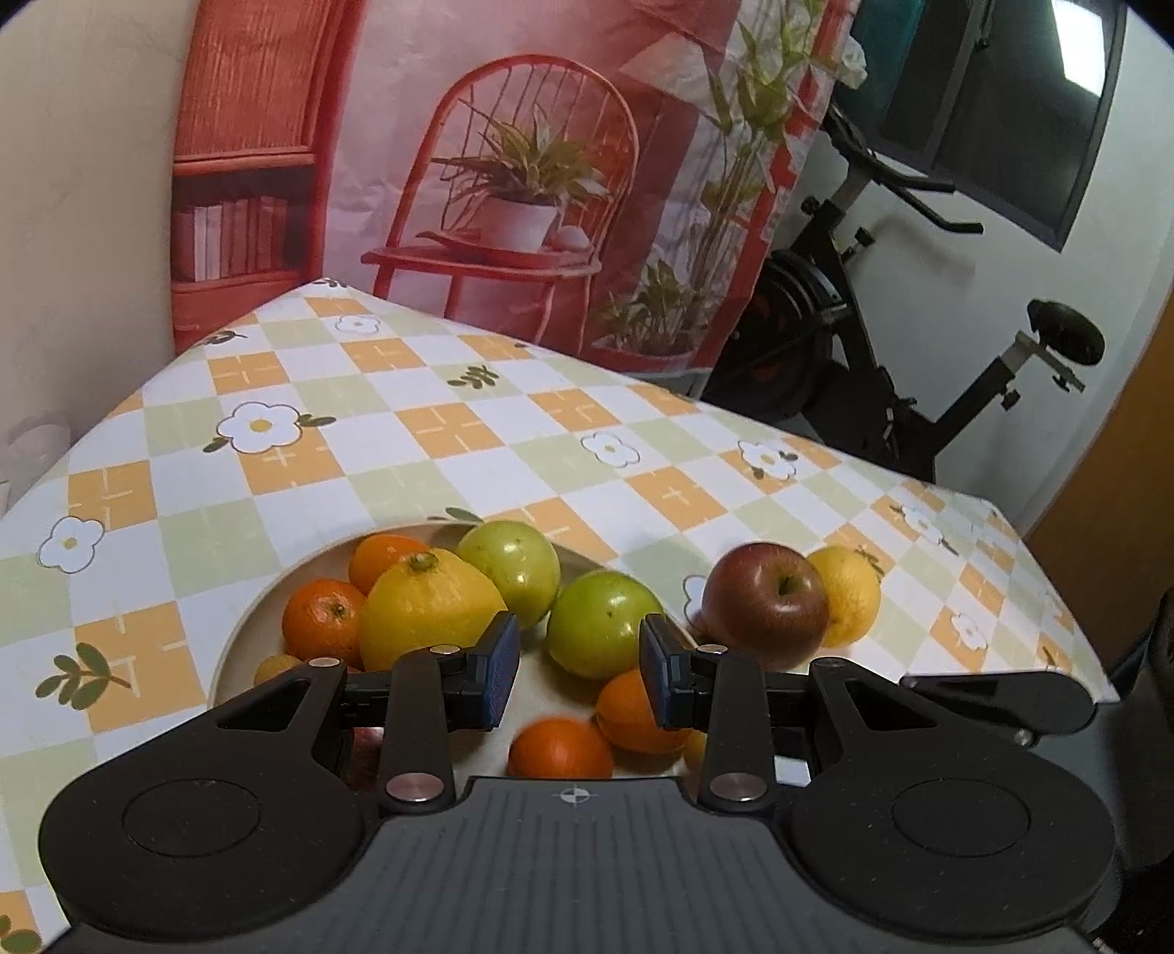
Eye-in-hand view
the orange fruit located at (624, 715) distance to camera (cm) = 19.0
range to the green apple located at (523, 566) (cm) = 21.3
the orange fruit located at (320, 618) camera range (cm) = 17.8
